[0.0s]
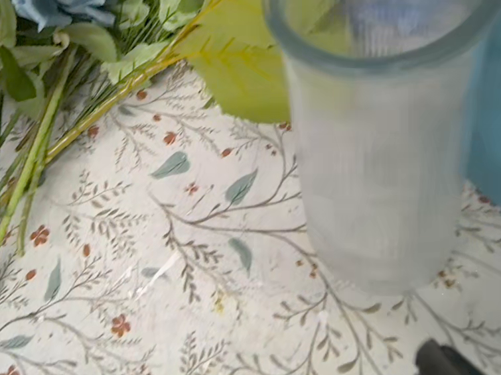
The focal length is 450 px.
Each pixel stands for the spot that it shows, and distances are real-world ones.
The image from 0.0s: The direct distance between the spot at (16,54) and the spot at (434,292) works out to 0.328 meters.
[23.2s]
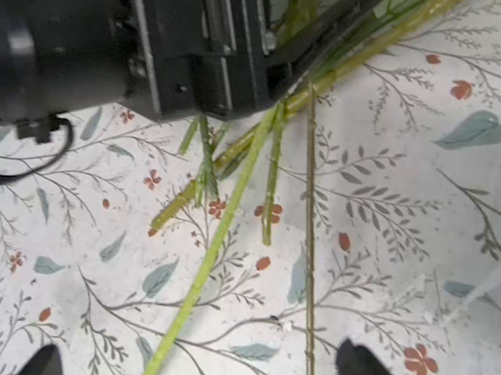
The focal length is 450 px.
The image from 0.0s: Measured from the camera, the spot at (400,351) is 0.278 meters away.
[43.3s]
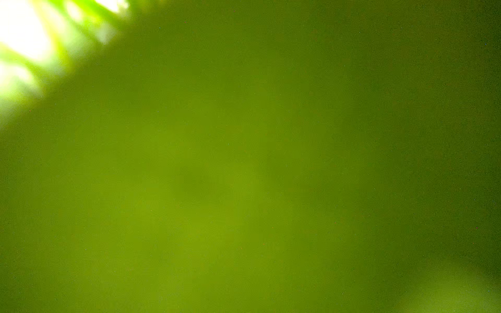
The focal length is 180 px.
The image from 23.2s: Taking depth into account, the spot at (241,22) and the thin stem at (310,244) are 0.158 meters apart.
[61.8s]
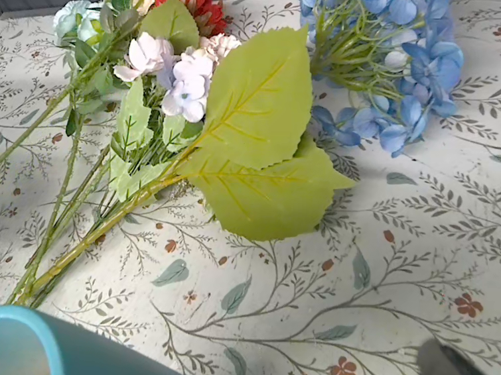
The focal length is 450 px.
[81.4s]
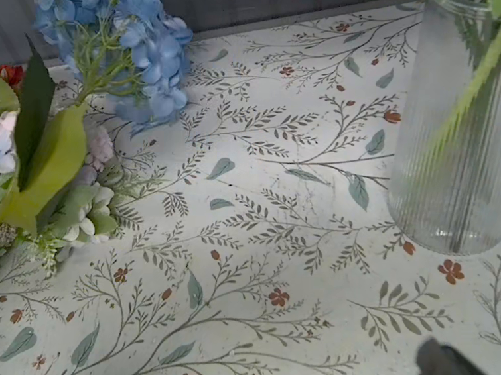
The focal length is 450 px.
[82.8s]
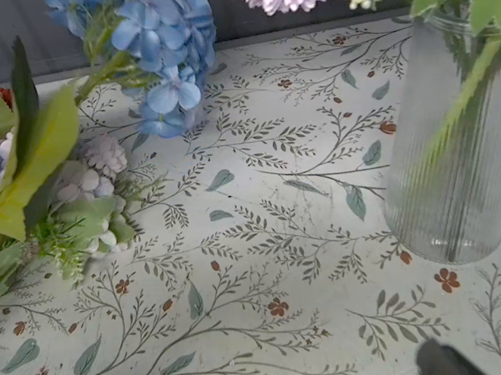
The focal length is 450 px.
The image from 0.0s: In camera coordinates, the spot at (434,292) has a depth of 0.284 meters.
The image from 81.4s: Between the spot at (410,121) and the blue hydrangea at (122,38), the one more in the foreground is the spot at (410,121).
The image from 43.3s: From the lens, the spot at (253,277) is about 0.030 meters away.
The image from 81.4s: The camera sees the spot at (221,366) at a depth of 0.346 meters.
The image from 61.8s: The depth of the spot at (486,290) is 0.324 meters.
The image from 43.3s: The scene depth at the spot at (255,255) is 0.030 meters.
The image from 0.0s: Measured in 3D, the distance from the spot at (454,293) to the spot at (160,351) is 0.182 meters.
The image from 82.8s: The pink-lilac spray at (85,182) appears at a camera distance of 0.422 meters.
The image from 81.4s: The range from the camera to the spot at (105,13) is 0.374 meters.
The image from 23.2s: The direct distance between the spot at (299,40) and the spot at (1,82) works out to 0.102 meters.
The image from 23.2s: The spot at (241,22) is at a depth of 0.133 meters.
